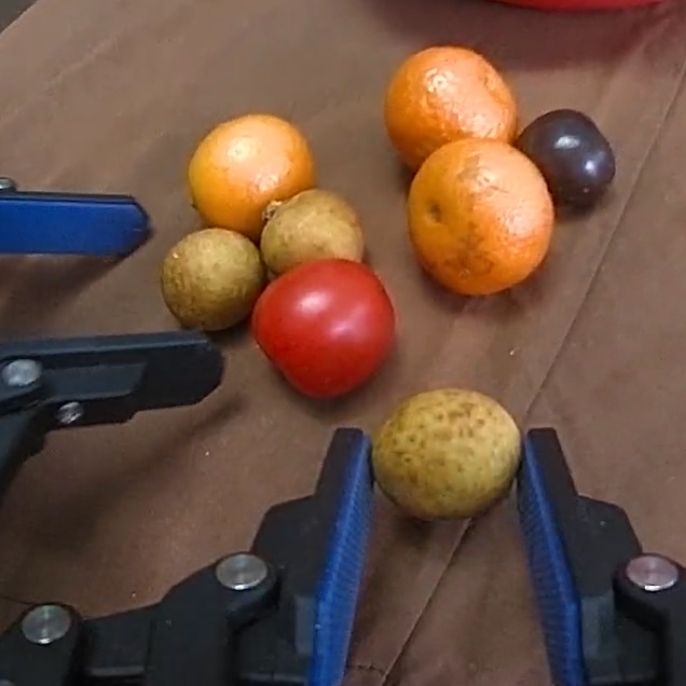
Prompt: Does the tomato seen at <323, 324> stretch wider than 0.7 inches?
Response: Yes

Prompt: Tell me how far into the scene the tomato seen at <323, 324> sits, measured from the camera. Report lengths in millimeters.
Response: Roughly 143 millimeters

